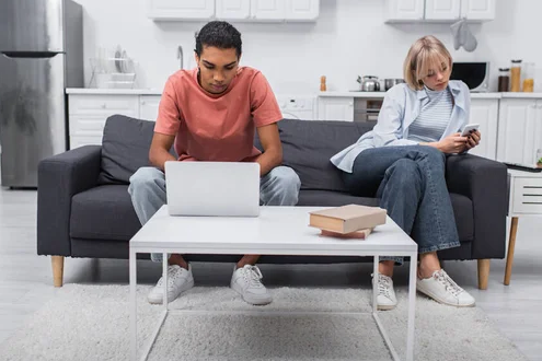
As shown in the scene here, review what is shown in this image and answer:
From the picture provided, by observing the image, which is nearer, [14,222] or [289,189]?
[289,189]

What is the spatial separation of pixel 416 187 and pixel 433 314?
1.40ft

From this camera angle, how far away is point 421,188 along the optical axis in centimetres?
223

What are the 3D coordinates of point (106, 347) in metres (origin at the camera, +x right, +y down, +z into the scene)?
(-0.46, 0.47, 1.79)

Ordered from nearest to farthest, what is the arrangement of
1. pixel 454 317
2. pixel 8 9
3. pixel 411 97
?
pixel 454 317 → pixel 411 97 → pixel 8 9

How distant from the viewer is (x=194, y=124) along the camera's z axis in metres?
2.25

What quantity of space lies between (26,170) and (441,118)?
11.3 feet

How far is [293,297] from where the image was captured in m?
2.28

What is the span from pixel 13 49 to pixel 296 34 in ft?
7.18

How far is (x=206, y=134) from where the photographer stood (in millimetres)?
2247

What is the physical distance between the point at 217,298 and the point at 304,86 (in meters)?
3.25

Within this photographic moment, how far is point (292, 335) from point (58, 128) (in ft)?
11.3

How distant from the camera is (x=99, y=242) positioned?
7.68ft

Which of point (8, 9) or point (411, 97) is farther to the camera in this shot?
point (8, 9)

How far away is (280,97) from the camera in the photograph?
15.7ft

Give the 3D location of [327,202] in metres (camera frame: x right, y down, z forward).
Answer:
(0.21, 0.08, 2.41)

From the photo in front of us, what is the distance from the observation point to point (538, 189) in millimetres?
2384

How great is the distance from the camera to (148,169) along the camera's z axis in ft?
7.47

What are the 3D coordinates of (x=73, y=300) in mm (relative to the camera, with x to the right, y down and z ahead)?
(-682, 415, 2202)

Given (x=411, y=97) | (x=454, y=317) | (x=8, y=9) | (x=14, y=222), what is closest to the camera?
(x=454, y=317)

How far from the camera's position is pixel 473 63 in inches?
194

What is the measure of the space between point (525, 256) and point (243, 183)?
183 centimetres
